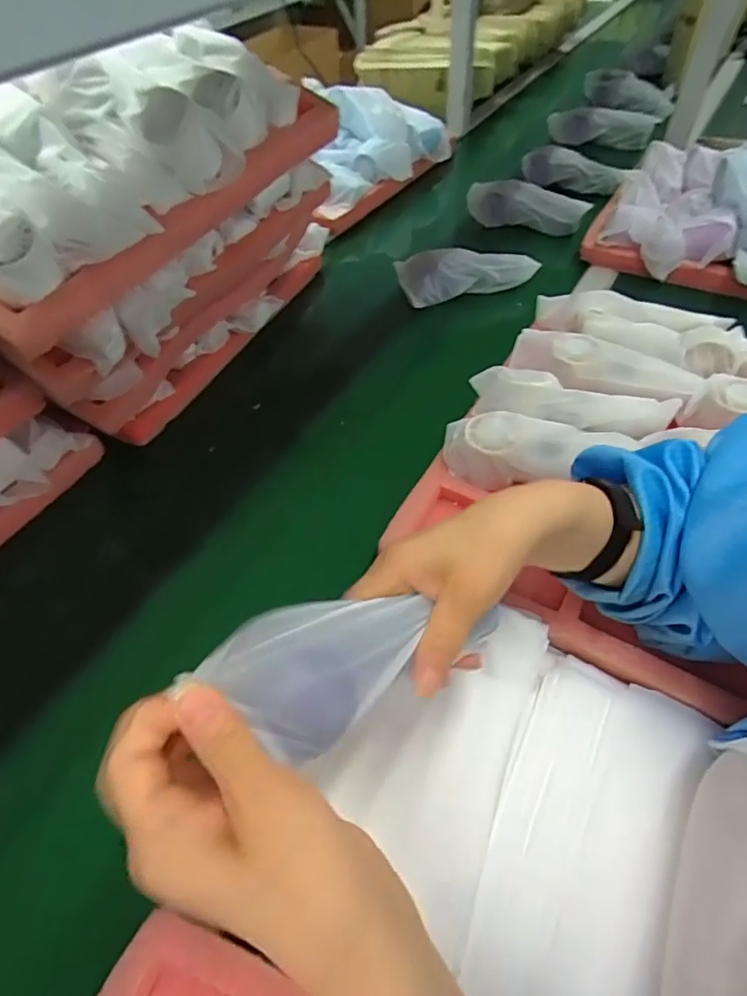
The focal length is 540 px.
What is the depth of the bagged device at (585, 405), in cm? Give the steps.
Opposite edges: (470, 384), (676, 415)
True size ≈ 20.2 cm
Apparent size = √((676 − 470)² + (415 − 384)²) = 208 px
Distance from the camera = focal length × true size / apparent size = 540 × 20.2 / 208 = 52.4 cm
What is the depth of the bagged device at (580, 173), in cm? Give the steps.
Opposite edges: (521, 160), (620, 184)
True size ≈ 18.3 cm
Apparent size = √((620 − 521)² + (184 − 160)²) = 102 px
Distance from the camera = focal length × true size / apparent size = 540 × 18.3 / 102 = 96.9 cm
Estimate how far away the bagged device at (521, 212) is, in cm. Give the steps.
Opposite edges: (467, 192), (591, 208)
True size ≈ 20.2 cm
Apparent size = √((591 − 467)² + (208 − 192)²) = 125 px
Distance from the camera = focal length × true size / apparent size = 540 × 20.2 / 125 = 87.3 cm
